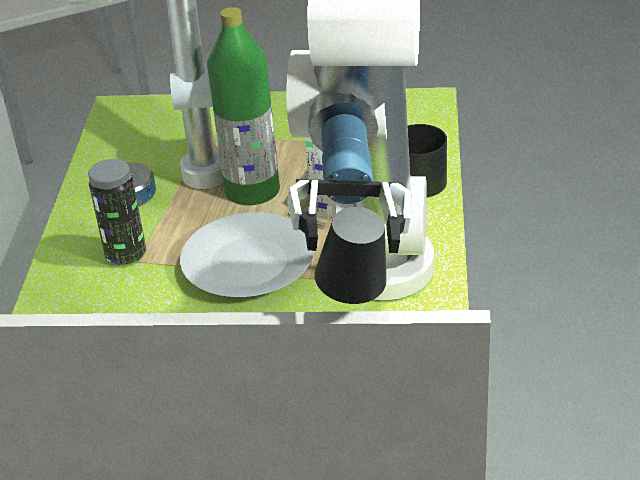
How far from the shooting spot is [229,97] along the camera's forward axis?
175.3 cm

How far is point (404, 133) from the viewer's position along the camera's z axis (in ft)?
4.924

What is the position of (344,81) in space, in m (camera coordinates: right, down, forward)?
(0.029, -0.185, 1.400)

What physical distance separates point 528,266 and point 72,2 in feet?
5.009

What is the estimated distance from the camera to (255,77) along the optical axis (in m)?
1.743

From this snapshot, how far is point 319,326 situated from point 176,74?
0.652 metres

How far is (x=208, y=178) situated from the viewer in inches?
74.71

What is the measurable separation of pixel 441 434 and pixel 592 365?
1.397 meters

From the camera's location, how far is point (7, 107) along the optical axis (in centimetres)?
378.3

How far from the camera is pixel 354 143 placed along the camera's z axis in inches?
54.13

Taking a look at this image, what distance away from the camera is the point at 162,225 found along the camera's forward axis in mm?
1846

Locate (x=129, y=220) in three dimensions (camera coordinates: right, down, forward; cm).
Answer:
(-27.4, -2.8, 172.8)

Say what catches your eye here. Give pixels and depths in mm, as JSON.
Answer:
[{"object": "plate", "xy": [245, 255], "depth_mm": 1768}, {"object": "cup", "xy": [353, 257], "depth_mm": 1252}]

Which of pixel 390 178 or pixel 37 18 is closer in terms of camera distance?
pixel 390 178

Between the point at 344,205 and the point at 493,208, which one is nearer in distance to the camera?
the point at 344,205

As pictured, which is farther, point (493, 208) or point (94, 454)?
point (493, 208)

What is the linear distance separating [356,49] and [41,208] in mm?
2172

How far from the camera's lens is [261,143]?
71.31 inches
